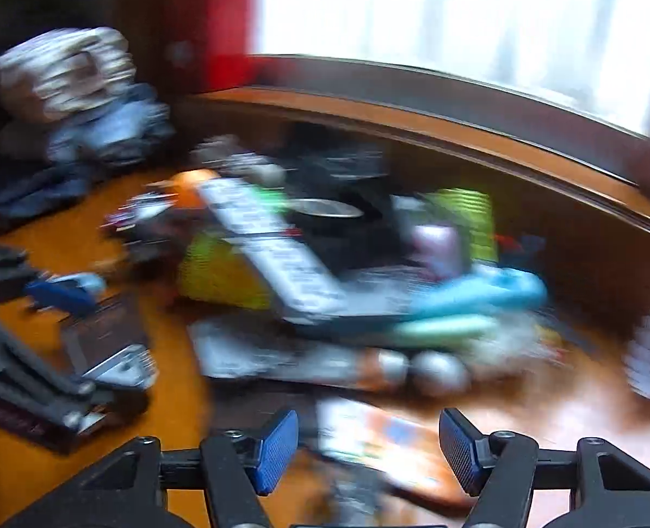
Prompt: Is pixel (173,438) or is pixel (168,372) the farther one from the camera?
Response: pixel (168,372)

Prompt: Tell me whether pixel (115,463) is closer to the camera than pixel (382,144).
Response: yes

Prompt: What is the depth value of the orange-and-white packet at (392,443)?
Response: roughly 19.0cm

Prompt: Calculate the distance from the orange-and-white packet at (392,443) to pixel (115,463).
Response: roughly 15.0cm

Prompt: In terms of distance from the camera, does pixel (97,211) exceed pixel (464,266)?
Response: yes

Prompt: In this picture, how far from the camera is pixel (517,492)?
Response: roughly 6.0cm

